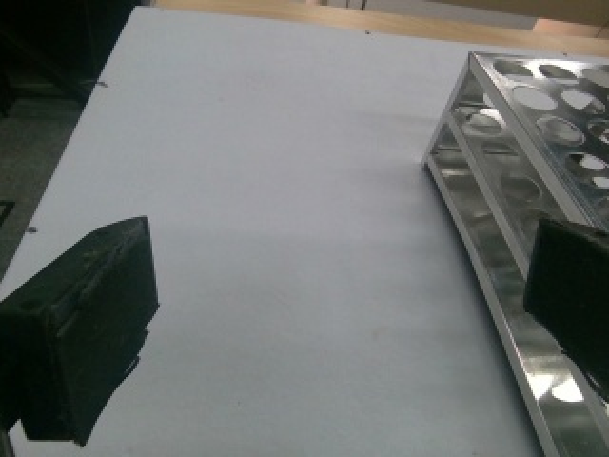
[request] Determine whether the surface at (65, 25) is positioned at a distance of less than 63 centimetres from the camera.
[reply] No
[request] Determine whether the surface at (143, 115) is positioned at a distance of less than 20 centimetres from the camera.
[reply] No
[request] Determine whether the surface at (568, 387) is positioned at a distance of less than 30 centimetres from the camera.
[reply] Yes
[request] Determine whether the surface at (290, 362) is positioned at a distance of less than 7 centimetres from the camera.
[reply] No
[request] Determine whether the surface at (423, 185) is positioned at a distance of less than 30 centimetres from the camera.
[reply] Yes
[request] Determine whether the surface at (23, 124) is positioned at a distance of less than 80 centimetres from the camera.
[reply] No
